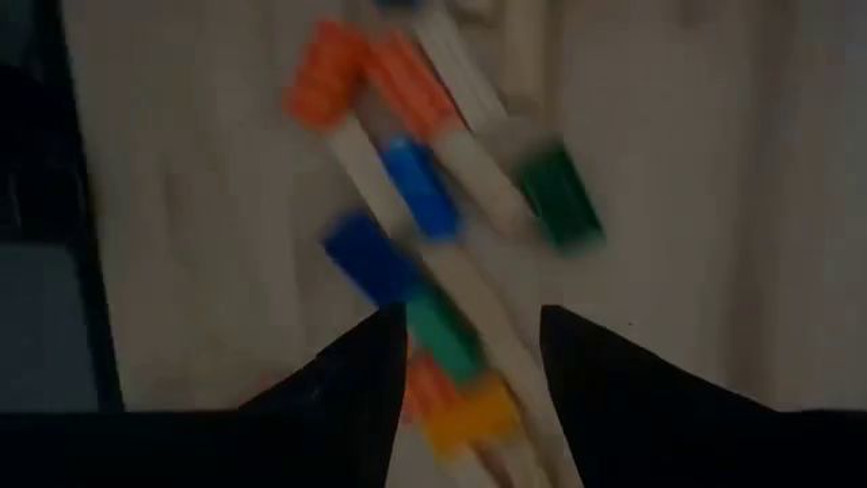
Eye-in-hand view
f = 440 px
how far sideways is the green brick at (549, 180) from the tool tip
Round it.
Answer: 6 centimetres to the right.
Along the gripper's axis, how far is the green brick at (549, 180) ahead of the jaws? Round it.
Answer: 19 centimetres.
